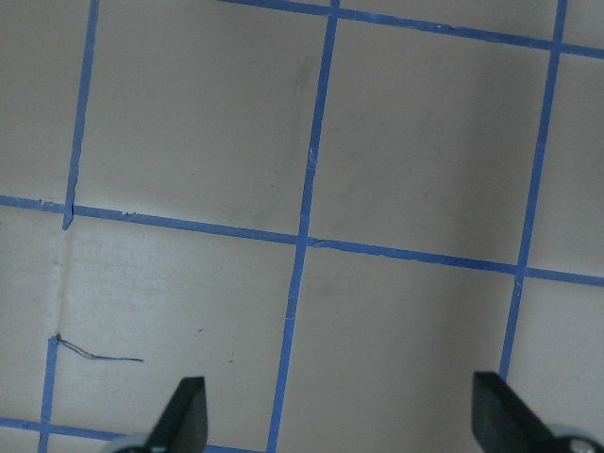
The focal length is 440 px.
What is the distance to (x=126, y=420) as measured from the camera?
473 mm

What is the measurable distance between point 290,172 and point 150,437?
0.37 metres

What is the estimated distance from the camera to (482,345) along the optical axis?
1.562 ft

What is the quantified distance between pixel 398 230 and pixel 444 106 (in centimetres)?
13.9

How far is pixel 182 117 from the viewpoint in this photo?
1.491 feet

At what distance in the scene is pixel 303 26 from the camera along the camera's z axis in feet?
1.48

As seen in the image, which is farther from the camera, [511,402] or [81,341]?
[81,341]

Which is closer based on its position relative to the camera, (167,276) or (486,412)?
(486,412)

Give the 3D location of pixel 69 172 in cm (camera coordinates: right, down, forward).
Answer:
(-24.4, -5.7, 45.6)

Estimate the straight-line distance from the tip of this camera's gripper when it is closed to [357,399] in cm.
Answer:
34.5

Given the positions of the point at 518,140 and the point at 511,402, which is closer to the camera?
the point at 511,402

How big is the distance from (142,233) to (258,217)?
0.12 metres

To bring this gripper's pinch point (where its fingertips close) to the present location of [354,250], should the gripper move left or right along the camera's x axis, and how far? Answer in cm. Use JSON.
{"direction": "right", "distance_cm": 4.2}

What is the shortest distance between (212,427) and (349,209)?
10.95 inches

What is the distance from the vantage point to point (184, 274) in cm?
46.5

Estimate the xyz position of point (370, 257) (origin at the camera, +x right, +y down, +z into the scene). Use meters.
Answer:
(0.071, 0.033, 0.468)

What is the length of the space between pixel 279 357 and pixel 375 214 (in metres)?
0.18

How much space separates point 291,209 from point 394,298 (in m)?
0.15

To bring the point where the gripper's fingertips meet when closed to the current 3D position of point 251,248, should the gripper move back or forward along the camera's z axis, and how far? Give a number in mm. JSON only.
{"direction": "forward", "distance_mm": 304}

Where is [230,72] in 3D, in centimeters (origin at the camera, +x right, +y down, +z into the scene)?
(-7.6, -15.9, 45.3)

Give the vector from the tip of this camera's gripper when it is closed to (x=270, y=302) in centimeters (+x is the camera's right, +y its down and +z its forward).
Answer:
(-4.8, 2.3, 30.8)

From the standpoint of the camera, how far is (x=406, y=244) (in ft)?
1.53

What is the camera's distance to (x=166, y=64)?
451mm

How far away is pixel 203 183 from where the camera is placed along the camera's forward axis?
1.507ft

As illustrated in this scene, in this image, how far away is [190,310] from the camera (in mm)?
467
